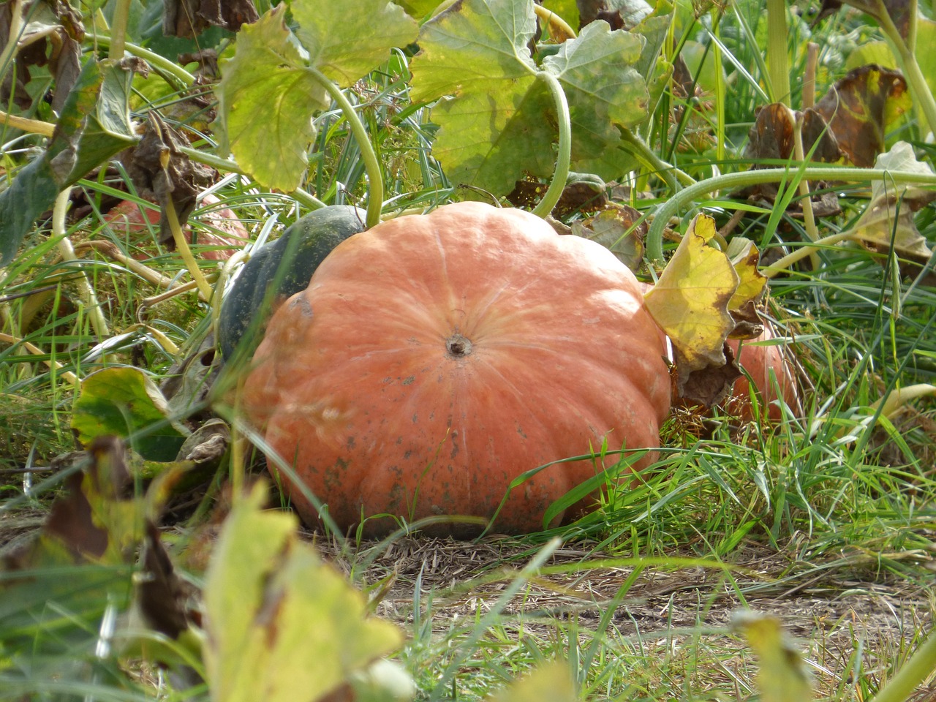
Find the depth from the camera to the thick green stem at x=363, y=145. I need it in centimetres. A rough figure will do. The camera is 132 centimetres from the thick green stem at x=363, y=145.
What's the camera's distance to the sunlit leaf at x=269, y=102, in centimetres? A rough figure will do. 132 centimetres, roughly.
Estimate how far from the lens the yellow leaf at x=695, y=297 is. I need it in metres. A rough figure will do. The camera is 1.25 metres from the yellow leaf at x=695, y=297.
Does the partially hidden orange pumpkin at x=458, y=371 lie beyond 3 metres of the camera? No
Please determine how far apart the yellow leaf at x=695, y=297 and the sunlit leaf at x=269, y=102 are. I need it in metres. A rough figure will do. 0.42 metres or so.
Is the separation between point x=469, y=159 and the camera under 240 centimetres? Yes
